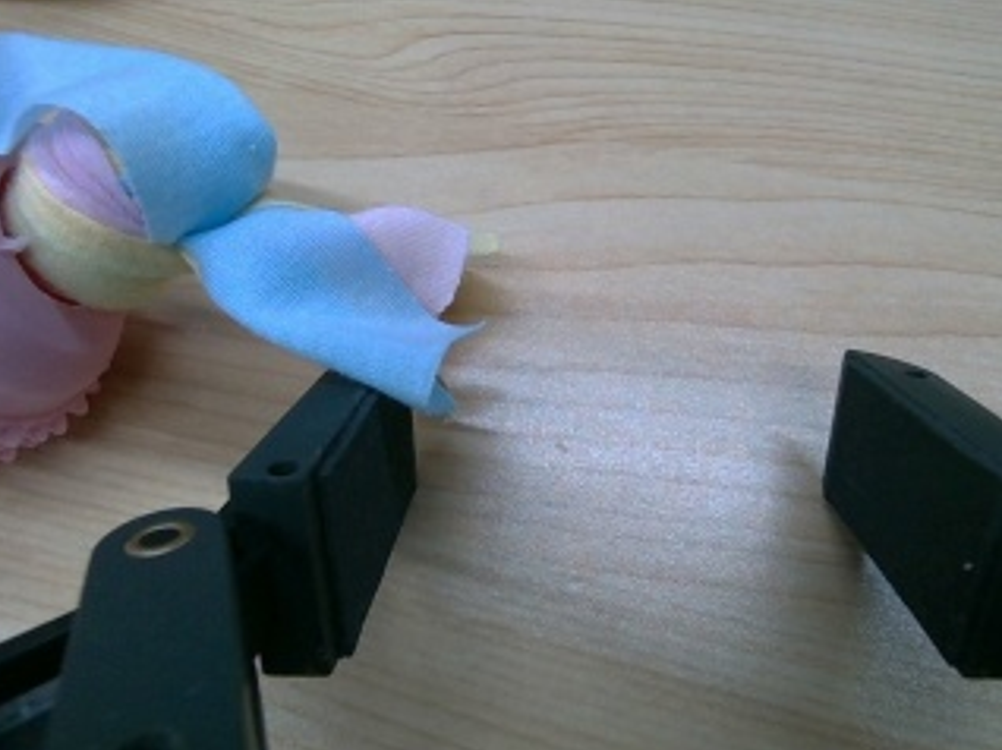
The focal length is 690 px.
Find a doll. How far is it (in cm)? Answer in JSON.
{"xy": [86, 149], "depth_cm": 7.8}
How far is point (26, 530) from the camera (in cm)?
10.0
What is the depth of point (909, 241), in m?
0.127
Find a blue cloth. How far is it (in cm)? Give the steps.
Position in the image: (300, 278)
Edge pixels: (182, 248), (267, 123)
Apparent span = √((267 − 182)² + (248 − 123)²) = 151 px
Real span ≈ 1.9 cm
Distance = focal length × real span / apparent span = 690 × 1.9 / 151 = 8.7 cm
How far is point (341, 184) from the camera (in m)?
0.134
